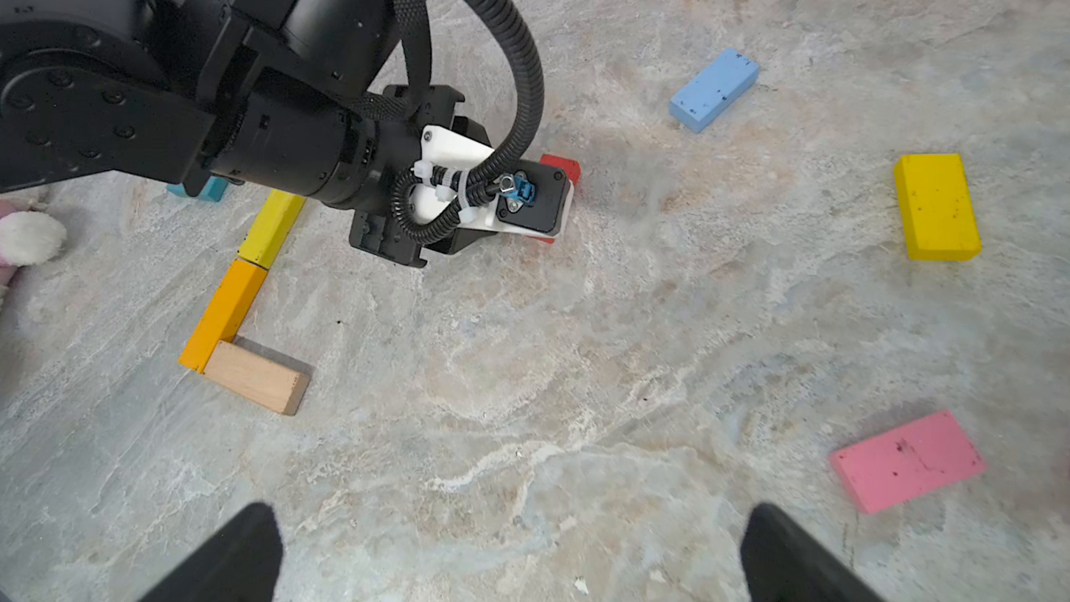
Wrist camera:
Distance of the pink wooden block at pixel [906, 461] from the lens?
The camera is 25.5 centimetres from the pink wooden block at pixel [906, 461].
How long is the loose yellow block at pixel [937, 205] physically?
It's about 6.4 centimetres long.
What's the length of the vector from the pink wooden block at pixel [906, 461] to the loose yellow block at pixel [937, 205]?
Best guess: 14.3 centimetres.
